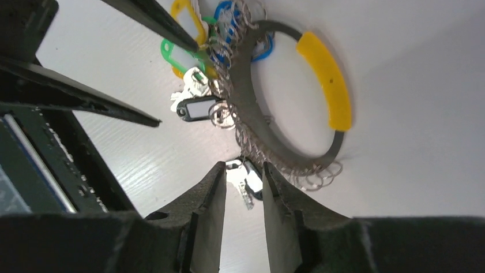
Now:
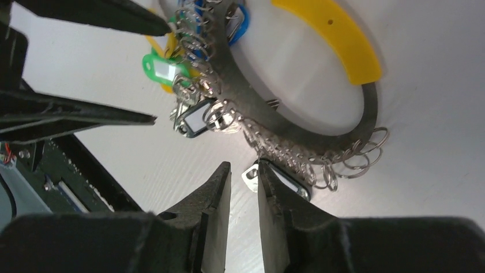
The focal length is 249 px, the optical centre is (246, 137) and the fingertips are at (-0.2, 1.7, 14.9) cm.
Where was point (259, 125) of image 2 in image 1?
[253, 132]
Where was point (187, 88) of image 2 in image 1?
[199, 81]
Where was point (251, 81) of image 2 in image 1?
[257, 97]
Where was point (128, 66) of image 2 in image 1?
[144, 36]
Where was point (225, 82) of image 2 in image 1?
[236, 90]
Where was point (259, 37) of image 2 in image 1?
[275, 66]
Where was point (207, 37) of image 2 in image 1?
[234, 49]
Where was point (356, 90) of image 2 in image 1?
[330, 131]
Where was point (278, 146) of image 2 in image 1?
[261, 152]
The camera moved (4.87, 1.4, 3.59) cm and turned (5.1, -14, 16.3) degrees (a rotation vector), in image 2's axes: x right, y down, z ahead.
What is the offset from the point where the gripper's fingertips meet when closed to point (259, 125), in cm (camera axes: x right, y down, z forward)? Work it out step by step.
In image 1: (253, 132)
Lens distortion: small
Corrected for the turn = (253, 132) rotated by (-5.1, 14, -16.3) degrees = (316, 144)
Shift in x = 316 − 259 = 57 px
Pixels from centre = 316 − 246 = 70 px
Depth = (focal length × move right − pixels from centre × move ahead) / shift = (249 × 4.87 − 70 × 3.59) / 57 = (1212.63 − 251.3) / 57 = 961.33 / 57 = 16.9 cm
Right of the camera = (x − centre x) × depth / focal length = (259 − 246) × 16.9 / 249 = 0.9 cm
Down from the camera = (y − centre y) × depth / focal length = (125 − 137) × 16.9 / 249 = -0.8 cm
From the fingertips = (right, down, depth) − fingertips = (0.9, -0.8, 16.9) − (-0.2, 1.7, 14.9) = (1.1, -2.5, 2.0) cm
Is that point where the fingertips would close? no
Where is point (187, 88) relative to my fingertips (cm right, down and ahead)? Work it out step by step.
In image 1: (199, 81)
Lens distortion: small
Corrected for the turn = (199, 81) rotated by (-5.1, 14, -16.3) degrees = (250, 111)
Shift in x = 250 − 187 = 63 px
Pixels from centre = 250 − 246 = 4 px
Depth = (focal length × move right − pixels from centre × move ahead) / shift = (249 × 4.87 − 4 × 3.59) / 63 = (1212.63 − 14.36) / 63 = 1198.27 / 63 = 19.0 cm
Right of the camera = (x − centre x) × depth / focal length = (187 − 246) × 19.0 / 249 = -4.5 cm
Down from the camera = (y − centre y) × depth / focal length = (88 − 137) × 19.0 / 249 = -3.7 cm
From the fingertips = (right, down, depth) − fingertips = (-4.5, -3.7, 19.0) − (-0.2, 1.7, 14.9) = (-4.3, -5.4, 4.1) cm
Is that point where the fingertips would close? no
